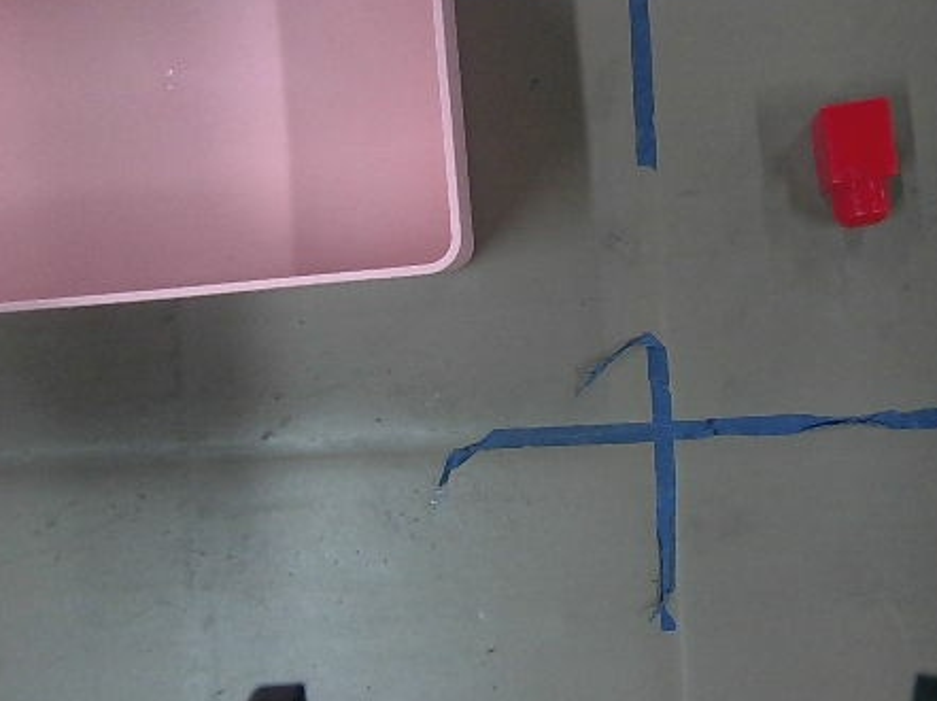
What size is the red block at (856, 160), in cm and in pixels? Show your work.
Actual span ≈ 5.8 cm
Opposite edges: (850, 100), (864, 225)
Span in the image = √((864 − 850)² + (225 − 100)²) = 126 px
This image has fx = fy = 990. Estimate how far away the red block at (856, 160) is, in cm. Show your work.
Distance = focal length × actual span / span in the image = 990 × 5.8 / 126 = 45.6 cm
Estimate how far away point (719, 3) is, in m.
0.50
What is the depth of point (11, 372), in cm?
53.4
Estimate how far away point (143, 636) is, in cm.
52.9
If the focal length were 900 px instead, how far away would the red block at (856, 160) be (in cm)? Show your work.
Distance = focal length × actual span / span in the image = 900 × 5.8 / 126 = 41.4 cm
